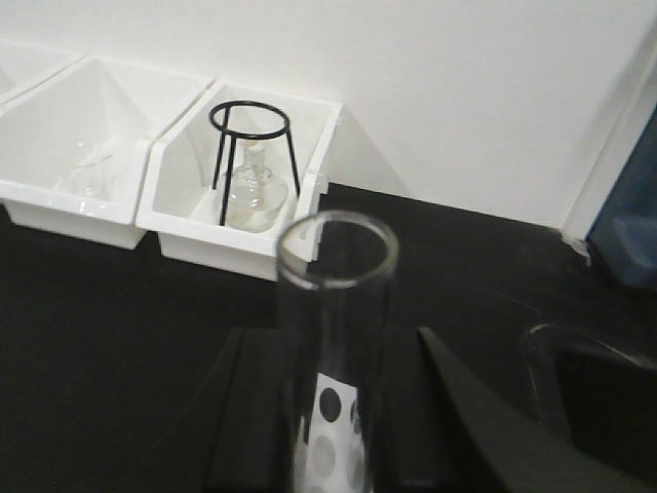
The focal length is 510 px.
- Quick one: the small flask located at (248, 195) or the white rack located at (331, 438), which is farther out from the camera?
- The small flask
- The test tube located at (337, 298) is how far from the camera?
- 8.6 centimeters
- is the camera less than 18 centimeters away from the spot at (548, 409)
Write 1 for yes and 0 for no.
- 0
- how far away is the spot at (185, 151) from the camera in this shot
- 53.0 centimeters
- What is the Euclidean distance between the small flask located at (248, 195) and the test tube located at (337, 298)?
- 46.8 centimeters
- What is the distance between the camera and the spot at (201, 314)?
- 46.6 centimeters
